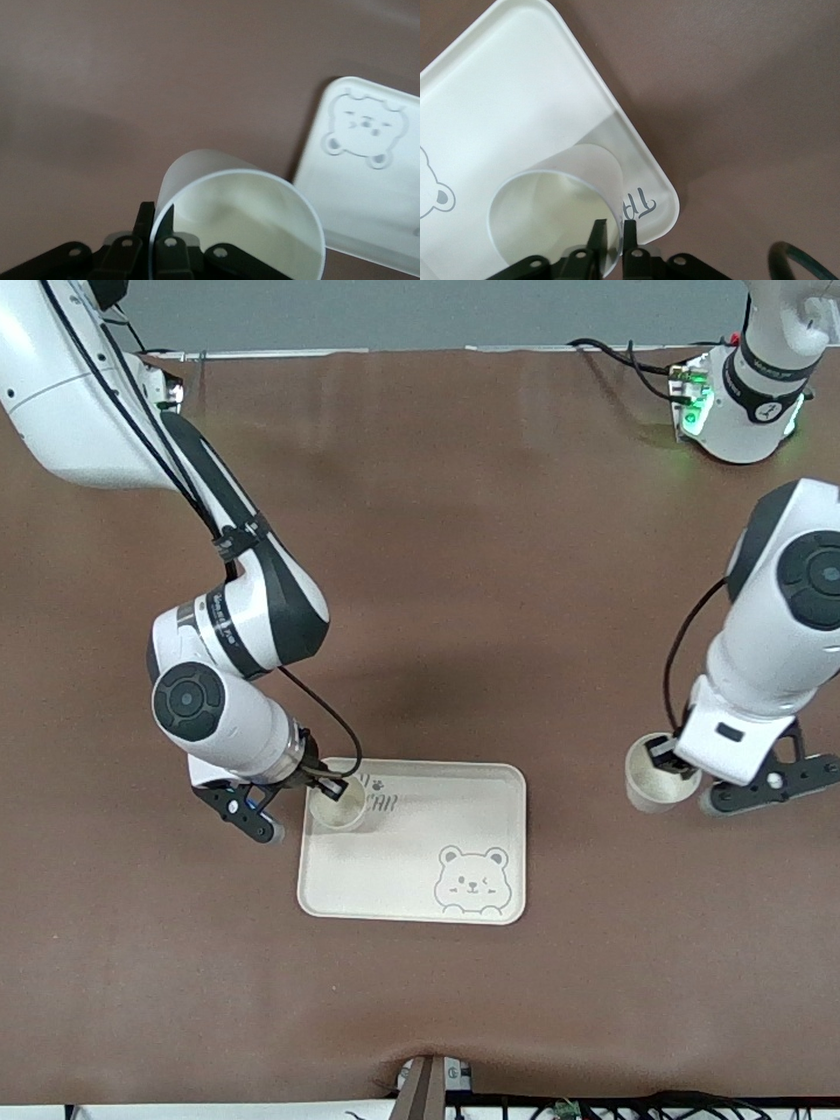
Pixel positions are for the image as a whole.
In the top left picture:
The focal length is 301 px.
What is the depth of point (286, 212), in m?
0.160
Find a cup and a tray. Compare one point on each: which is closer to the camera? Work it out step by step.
Cup: at (234, 221), depth ≈ 19.5 cm
Tray: at (389, 206), depth ≈ 39.5 cm
Comparison: 19.5 < 39.5
Closer to the camera: cup
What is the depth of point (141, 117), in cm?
39.7
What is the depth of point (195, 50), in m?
0.392
